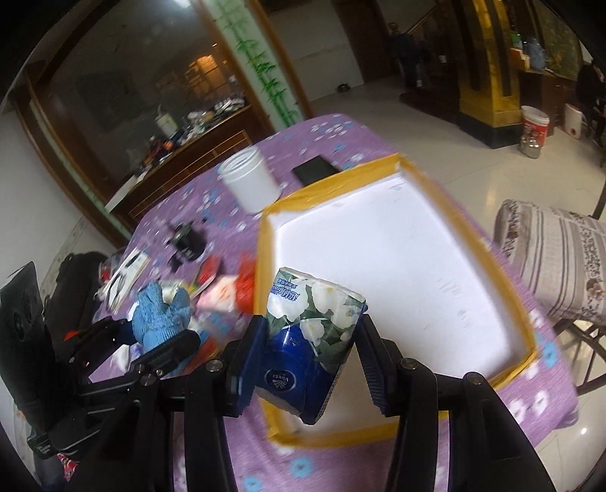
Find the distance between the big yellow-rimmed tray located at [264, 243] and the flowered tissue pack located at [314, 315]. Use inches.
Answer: 8.5 inches
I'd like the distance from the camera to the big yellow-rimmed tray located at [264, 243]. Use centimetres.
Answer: 30.9 centimetres
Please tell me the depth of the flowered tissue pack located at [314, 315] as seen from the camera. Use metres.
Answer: 0.108 metres
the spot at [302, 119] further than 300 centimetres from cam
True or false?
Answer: false
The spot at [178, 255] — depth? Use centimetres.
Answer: 42.7 centimetres
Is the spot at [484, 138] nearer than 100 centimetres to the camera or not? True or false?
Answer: false
